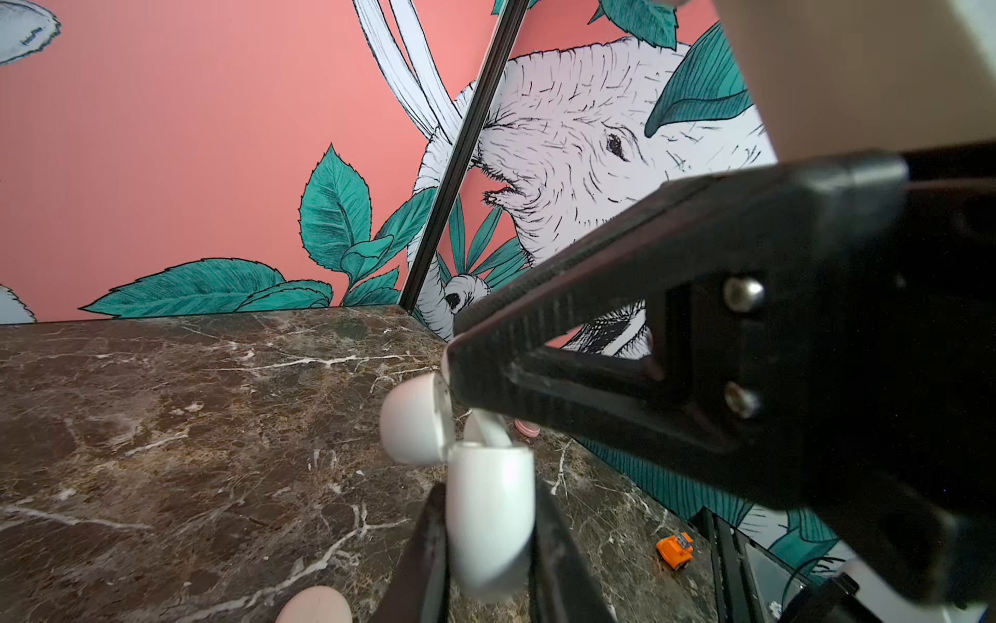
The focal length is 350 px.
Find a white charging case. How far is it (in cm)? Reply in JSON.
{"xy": [488, 518], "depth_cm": 7.2}
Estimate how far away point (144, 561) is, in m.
0.24
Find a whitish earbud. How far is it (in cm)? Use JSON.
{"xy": [485, 429], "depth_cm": 8.9}
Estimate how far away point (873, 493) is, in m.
0.06
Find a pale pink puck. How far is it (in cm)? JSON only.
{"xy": [315, 604], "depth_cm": 24.0}
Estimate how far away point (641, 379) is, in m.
0.10
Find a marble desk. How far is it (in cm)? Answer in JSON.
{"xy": [161, 431], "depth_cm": 32.0}
